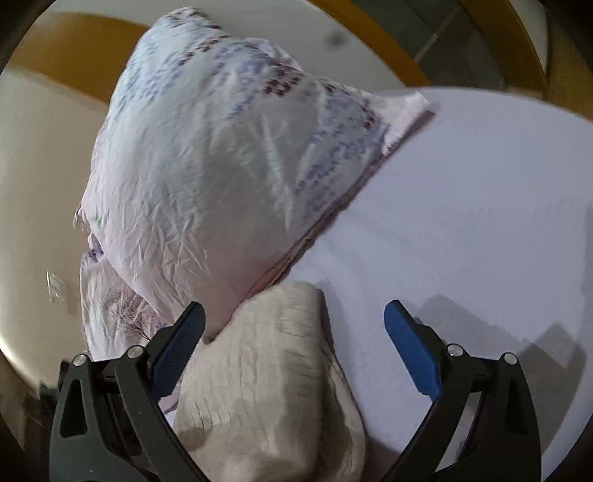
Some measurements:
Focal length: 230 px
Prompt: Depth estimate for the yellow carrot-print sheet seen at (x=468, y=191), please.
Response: No yellow carrot-print sheet in this image

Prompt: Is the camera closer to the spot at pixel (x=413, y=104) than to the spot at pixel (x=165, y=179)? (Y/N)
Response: Y

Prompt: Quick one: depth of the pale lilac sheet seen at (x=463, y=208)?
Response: ~0.120 meters

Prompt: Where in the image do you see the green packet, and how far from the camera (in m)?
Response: No green packet visible

